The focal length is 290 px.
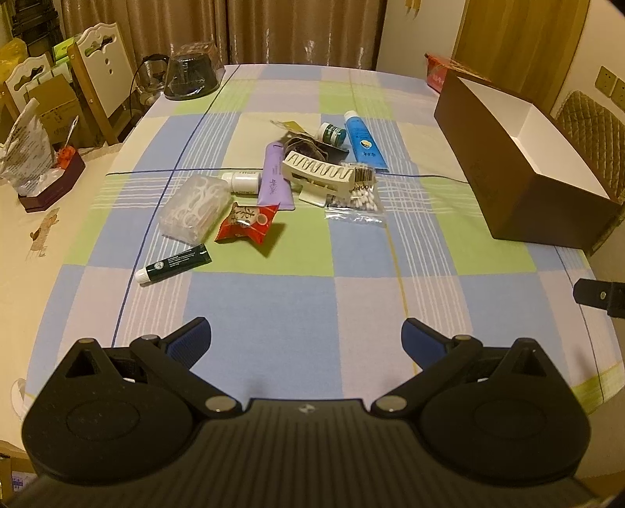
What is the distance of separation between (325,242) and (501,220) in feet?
0.756

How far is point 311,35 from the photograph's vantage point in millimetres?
1230

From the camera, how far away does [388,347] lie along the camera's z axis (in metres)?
0.245

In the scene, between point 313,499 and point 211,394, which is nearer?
point 313,499

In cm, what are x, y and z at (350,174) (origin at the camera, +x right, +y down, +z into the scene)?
(4.9, -8.3, 31.3)

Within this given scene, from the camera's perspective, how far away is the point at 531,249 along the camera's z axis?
325mm

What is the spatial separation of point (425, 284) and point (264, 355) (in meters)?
0.177

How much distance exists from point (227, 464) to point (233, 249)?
0.270m

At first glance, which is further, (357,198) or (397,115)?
(397,115)

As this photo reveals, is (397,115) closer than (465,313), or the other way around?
(465,313)

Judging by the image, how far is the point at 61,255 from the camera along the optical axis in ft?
1.884

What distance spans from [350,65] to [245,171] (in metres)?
1.363

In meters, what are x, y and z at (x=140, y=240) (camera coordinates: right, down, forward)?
(-0.193, -0.010, 0.299)

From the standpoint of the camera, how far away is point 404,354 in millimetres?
242

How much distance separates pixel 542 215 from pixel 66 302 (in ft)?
1.929

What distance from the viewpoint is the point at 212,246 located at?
30.1 centimetres

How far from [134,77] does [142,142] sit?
2.769 ft

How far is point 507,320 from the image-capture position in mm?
262

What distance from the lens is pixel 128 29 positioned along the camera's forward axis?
1003mm

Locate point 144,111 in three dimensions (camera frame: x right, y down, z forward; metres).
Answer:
(-0.632, -0.539, 0.916)

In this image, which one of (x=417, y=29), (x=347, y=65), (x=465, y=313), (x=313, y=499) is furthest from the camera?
(x=347, y=65)

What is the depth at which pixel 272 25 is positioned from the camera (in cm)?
117.2

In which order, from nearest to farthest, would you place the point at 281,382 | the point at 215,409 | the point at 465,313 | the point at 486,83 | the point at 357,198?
1. the point at 215,409
2. the point at 281,382
3. the point at 465,313
4. the point at 357,198
5. the point at 486,83
